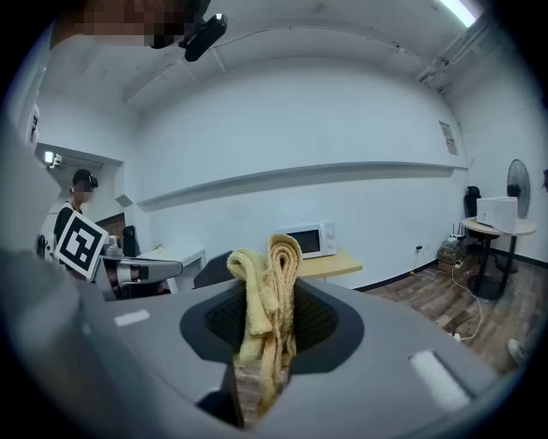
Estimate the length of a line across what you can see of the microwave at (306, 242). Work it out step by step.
Physical size ≈ 24.9 cm
Edge pixels: (304, 223), (308, 257)
Size in the image = √((308 − 304)² + (257 − 223)²) = 34 px
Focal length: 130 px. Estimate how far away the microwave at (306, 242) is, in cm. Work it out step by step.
Distance from the camera = focal length × physical size / size in the image = 130 × 24.9 / 34 = 95.2 cm
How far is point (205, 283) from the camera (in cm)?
88.1
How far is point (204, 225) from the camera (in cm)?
146.4
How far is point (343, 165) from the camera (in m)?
1.164
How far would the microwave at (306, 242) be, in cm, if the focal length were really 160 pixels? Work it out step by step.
Distance from the camera = focal length × physical size / size in the image = 160 × 24.9 / 34 = 117.2 cm
